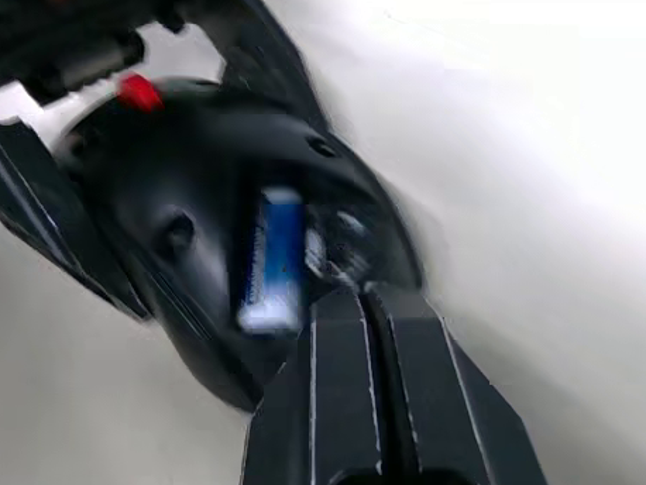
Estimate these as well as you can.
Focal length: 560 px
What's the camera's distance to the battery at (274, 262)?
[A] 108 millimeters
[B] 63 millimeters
A

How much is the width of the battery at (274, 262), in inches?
0.4 inches.

